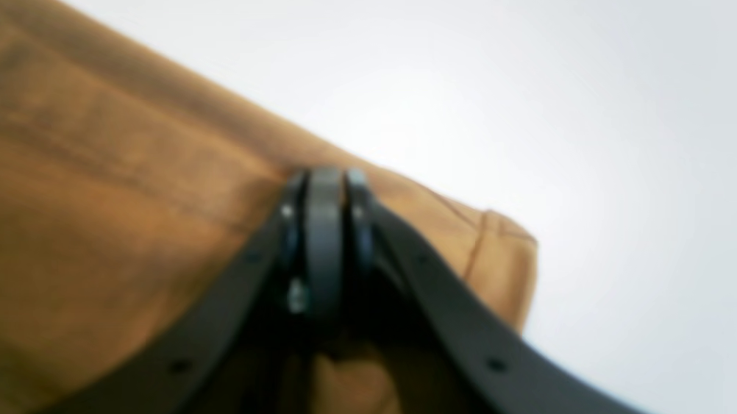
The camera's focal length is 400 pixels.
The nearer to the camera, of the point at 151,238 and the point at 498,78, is the point at 151,238.
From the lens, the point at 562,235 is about 172 millimeters away.
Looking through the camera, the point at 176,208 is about 117 millimeters away.
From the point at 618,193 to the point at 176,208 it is 180 millimeters.
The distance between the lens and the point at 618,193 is 186 millimeters.
